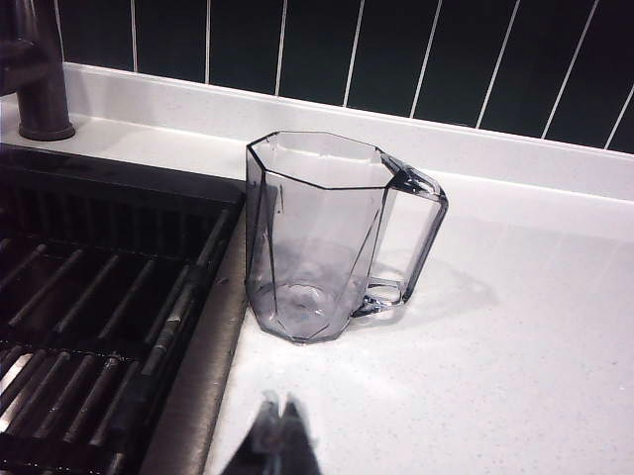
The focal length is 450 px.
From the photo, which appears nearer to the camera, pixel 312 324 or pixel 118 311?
pixel 312 324

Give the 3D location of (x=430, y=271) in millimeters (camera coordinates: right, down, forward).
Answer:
(83, 27, 347)

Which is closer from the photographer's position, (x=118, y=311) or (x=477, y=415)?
(x=477, y=415)

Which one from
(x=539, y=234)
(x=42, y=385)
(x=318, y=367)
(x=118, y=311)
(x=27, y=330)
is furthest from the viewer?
(x=539, y=234)

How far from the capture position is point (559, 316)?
32.1 cm

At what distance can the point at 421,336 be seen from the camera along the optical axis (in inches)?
10.99

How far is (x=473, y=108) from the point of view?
50.8 centimetres

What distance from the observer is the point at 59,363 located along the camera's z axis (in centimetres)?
29.5

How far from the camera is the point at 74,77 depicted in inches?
19.27

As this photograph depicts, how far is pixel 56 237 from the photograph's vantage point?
0.403 metres

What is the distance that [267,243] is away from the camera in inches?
9.37

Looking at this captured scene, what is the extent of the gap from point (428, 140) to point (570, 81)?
6.32 inches

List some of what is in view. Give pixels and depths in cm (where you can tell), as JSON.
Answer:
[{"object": "ribbed dark rack", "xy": [88, 317], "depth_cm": 33.9}, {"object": "clear faceted glass mug", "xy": [323, 237]}]

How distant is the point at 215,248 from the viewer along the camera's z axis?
1.085 ft

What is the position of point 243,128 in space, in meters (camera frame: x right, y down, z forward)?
(-0.090, -0.123, 0.513)

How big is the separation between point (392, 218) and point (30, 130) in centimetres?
35.7

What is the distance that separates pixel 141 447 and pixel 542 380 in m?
0.215

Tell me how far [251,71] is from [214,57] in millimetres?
41
